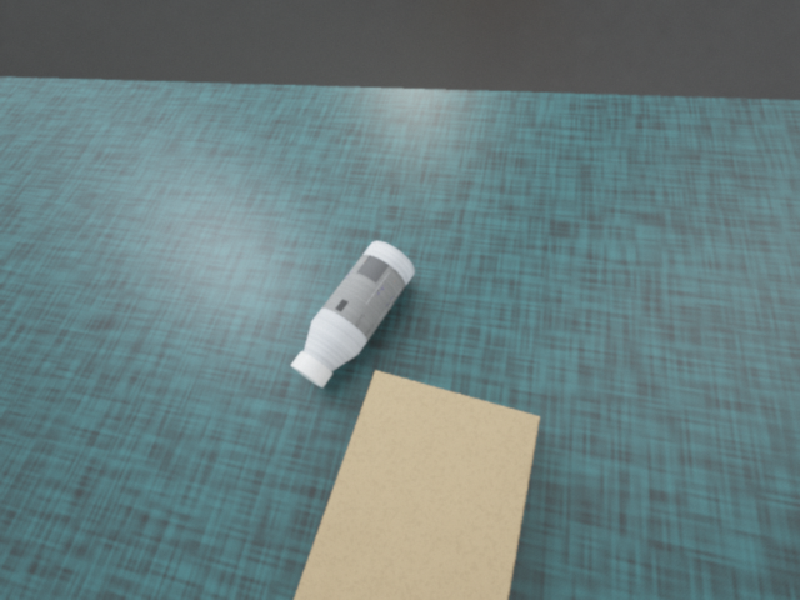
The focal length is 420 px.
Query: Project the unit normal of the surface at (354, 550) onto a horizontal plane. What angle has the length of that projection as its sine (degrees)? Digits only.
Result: 0
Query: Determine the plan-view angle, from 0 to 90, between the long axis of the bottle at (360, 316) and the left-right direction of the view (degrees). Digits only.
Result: 57
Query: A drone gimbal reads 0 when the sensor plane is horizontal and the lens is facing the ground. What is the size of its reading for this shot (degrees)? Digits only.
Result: 28
